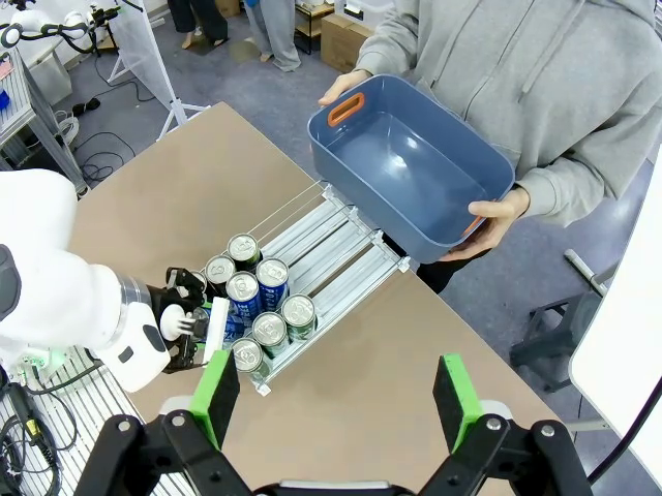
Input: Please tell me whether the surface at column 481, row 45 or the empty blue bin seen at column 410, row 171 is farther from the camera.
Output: The empty blue bin seen at column 410, row 171
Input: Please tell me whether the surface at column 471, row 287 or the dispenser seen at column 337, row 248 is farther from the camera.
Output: The surface at column 471, row 287
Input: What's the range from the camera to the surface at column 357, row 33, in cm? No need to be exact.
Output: 189 cm
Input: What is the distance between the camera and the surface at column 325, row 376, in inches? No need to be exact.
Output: 26 in
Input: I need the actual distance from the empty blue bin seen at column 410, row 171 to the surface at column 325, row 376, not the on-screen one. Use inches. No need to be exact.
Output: 15 in
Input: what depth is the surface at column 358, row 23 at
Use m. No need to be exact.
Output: 1.91 m
